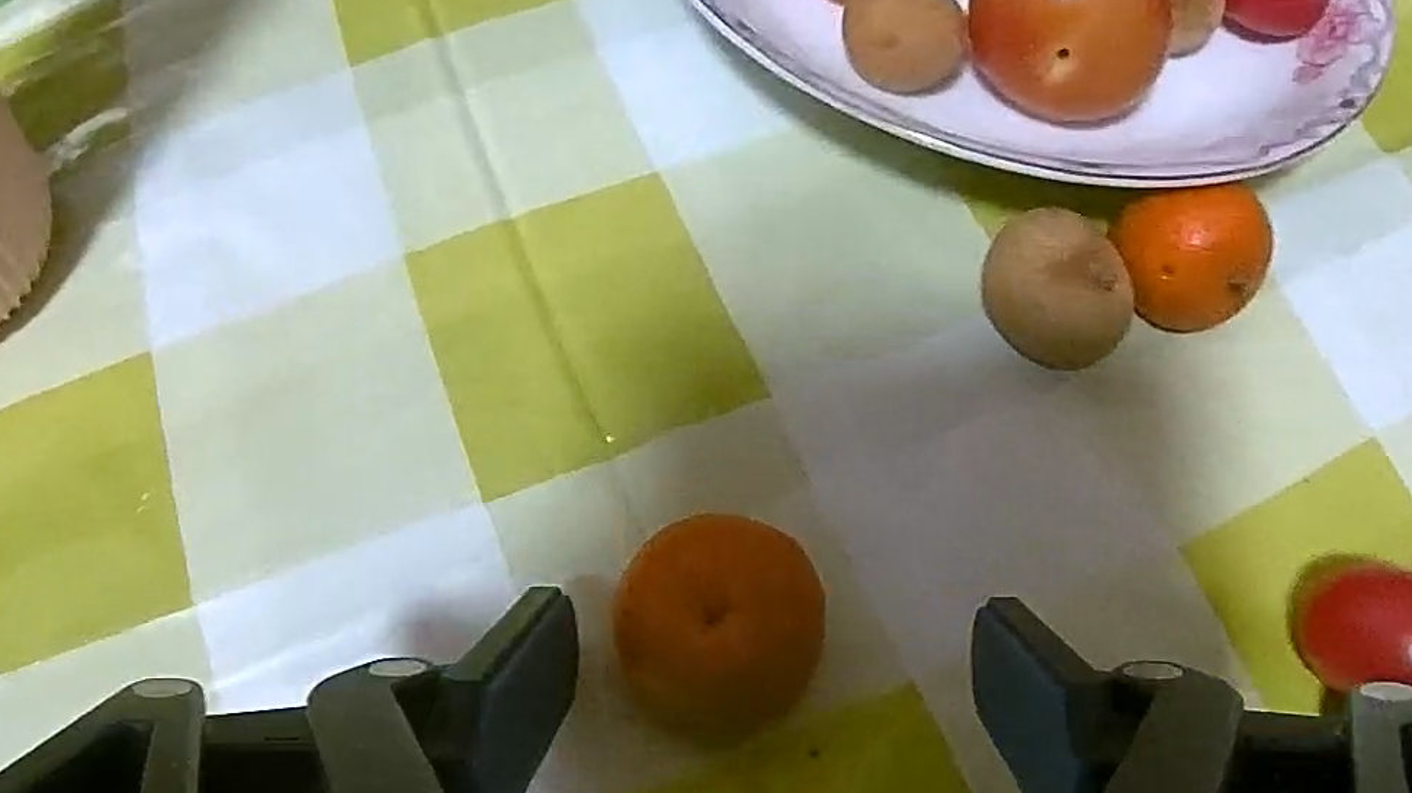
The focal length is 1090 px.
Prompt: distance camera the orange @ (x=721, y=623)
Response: I'd say 15.7 centimetres.

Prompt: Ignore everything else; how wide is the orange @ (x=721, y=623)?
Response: I'd estimate 3.3 centimetres.

